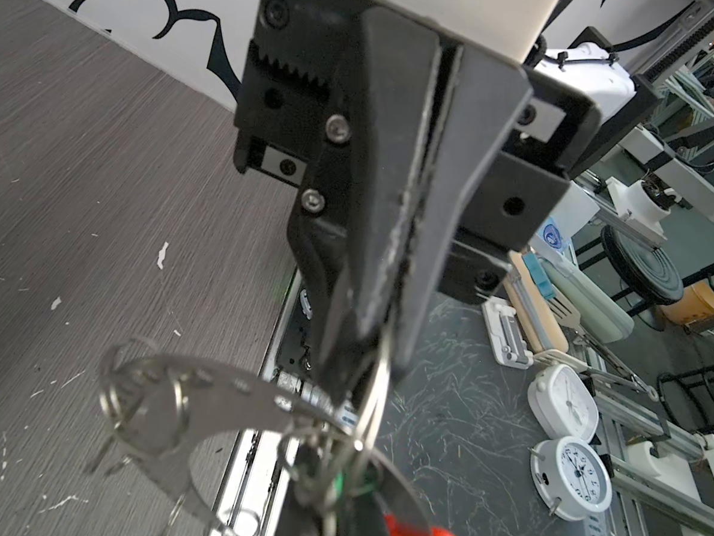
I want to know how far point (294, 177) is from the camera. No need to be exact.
0.14 m.
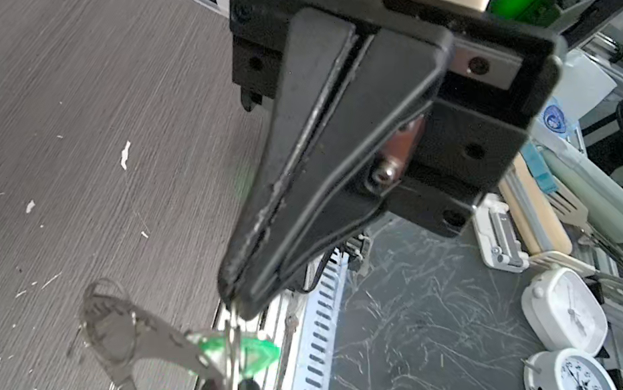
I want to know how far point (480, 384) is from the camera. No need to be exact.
0.57 m.
